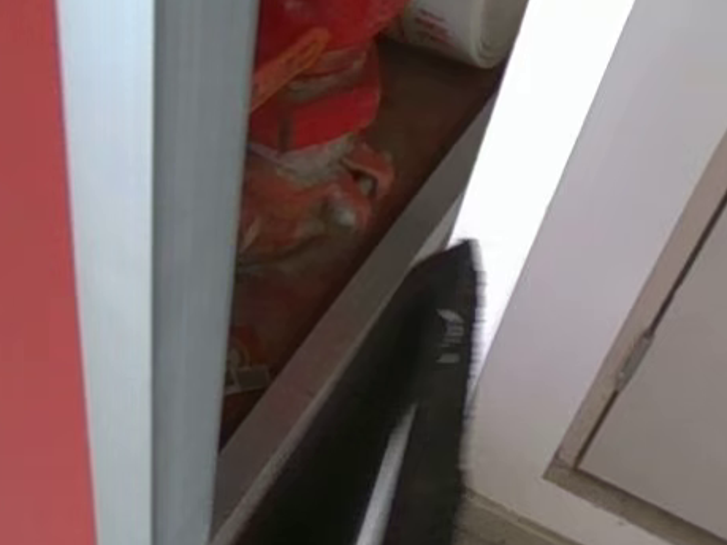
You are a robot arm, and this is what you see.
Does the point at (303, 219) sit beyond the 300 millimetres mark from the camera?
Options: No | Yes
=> Yes
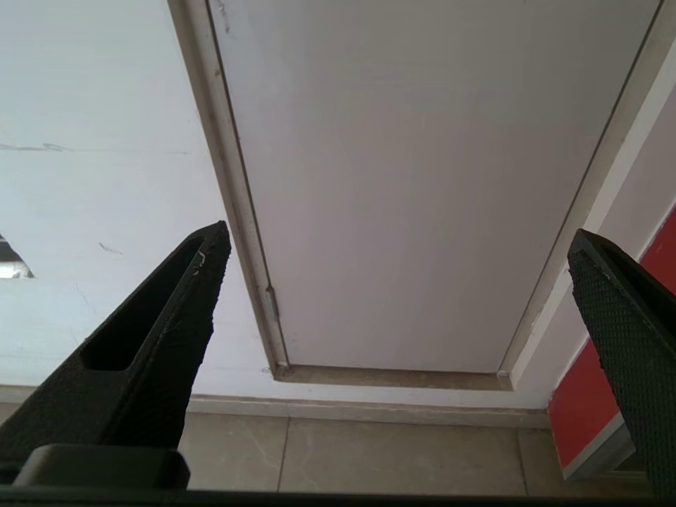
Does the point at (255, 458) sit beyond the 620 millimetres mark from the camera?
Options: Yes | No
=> Yes
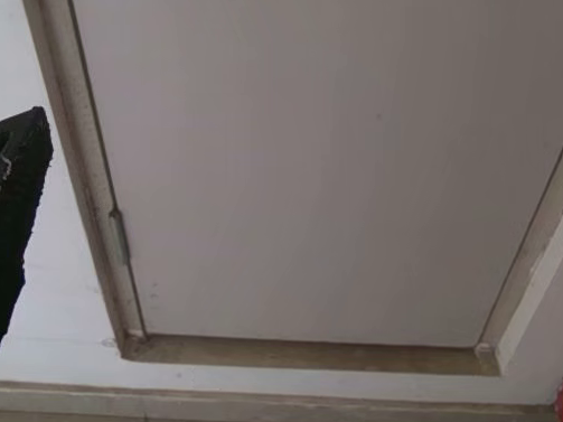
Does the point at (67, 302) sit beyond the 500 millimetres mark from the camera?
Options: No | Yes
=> Yes
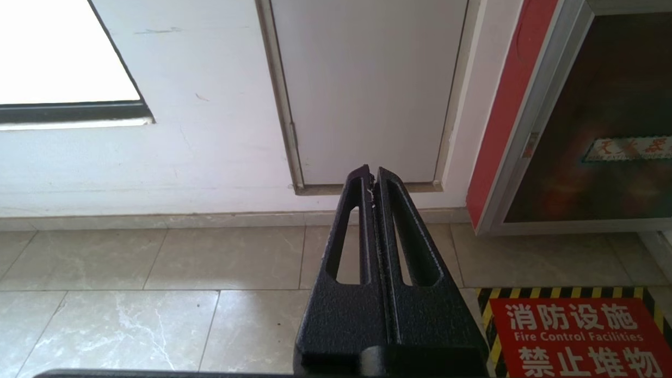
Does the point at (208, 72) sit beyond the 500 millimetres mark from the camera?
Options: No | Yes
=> Yes
